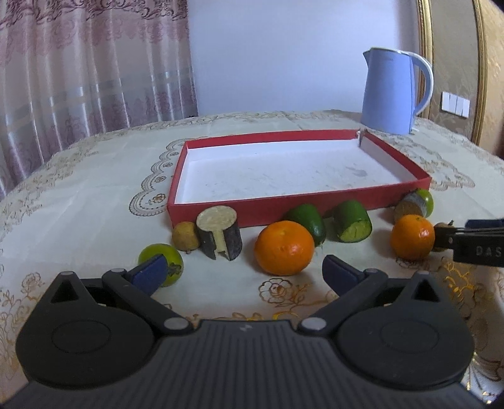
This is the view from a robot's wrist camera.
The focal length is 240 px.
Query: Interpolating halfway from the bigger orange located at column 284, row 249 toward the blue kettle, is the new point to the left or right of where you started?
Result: Right
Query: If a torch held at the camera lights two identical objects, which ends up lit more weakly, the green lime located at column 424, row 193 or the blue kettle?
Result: The blue kettle
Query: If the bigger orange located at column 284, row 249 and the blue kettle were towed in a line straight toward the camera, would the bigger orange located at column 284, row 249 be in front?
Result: Yes
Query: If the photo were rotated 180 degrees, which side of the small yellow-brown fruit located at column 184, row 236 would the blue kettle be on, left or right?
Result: Left
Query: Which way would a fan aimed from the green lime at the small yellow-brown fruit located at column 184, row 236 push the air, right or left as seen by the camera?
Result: Left
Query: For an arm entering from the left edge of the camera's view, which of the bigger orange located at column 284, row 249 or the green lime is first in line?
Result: The bigger orange
